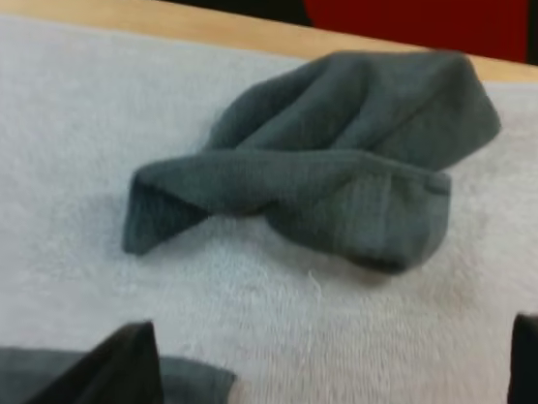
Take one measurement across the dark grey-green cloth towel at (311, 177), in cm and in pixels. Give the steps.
True size: about 12.1 cm
Edges: (306, 245), (320, 59)
Size in pixels = sqrt((320 - 306)^2 + (245 - 59)^2) = 187 px
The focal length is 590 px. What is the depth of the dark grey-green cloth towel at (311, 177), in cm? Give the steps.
Distance = focal length * true size / size in pixels = 590 * 12.1 / 187 = 38.2 cm
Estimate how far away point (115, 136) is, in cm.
39.0
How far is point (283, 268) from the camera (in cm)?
36.2
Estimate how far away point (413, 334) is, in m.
0.353
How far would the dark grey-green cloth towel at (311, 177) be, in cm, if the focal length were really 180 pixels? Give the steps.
Distance = focal length * true size / size in pixels = 180 * 12.1 / 187 = 11.6 cm
